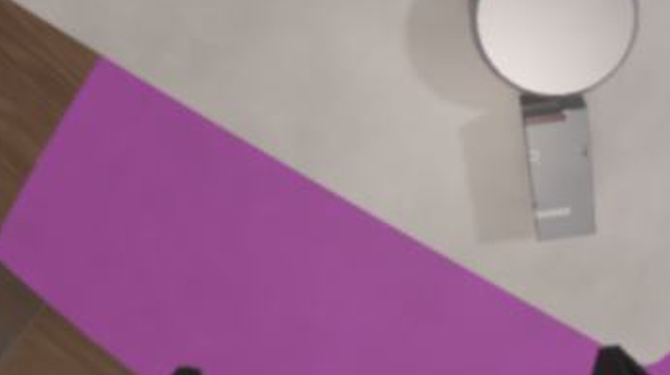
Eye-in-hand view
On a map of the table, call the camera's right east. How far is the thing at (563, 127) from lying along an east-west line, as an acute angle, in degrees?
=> 76 deg
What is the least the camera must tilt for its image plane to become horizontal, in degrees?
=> 31 deg
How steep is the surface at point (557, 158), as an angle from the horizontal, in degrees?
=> 0 deg
